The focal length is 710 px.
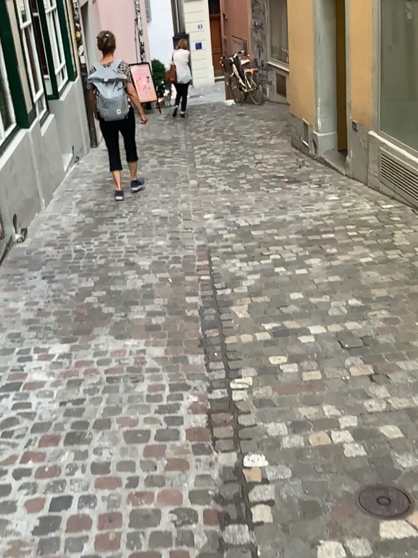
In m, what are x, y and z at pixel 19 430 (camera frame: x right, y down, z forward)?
(-0.76, 0.61, 2.85)

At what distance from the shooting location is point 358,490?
2416 millimetres

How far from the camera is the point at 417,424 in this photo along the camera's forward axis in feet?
9.07

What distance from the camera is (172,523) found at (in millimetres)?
2299

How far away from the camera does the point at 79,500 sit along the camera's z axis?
2415mm

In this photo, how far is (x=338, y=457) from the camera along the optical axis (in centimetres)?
261

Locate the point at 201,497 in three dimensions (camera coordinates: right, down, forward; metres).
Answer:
(-0.02, 0.74, 2.43)

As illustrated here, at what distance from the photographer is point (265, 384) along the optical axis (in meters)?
3.19

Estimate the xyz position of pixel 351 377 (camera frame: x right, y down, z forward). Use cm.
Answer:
(63, 43, 318)

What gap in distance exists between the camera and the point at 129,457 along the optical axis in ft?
8.74

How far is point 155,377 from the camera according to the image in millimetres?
3299

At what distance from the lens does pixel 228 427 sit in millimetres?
2853
